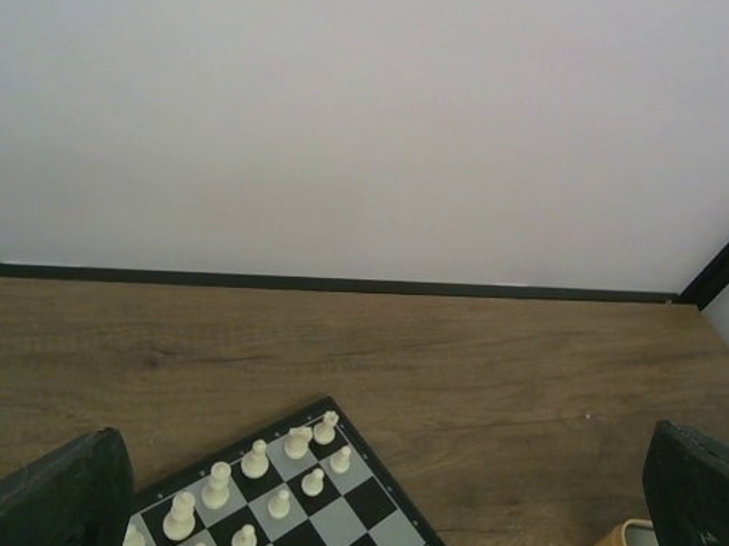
From the viewpoint of this photo, point [53, 341] is 47.1 cm away.
Depth comparison of point [549, 260] and point [430, 451]: the farther is point [549, 260].
The estimated depth of point [179, 109] from the camera is 46.3 cm.
The distance of point [549, 260] from point [179, 109] is about 48.3 cm.
The depth of point [390, 498] is 43.6 cm.
Taking depth into account, point [602, 211] and point [655, 17] are 23.8 cm apart.
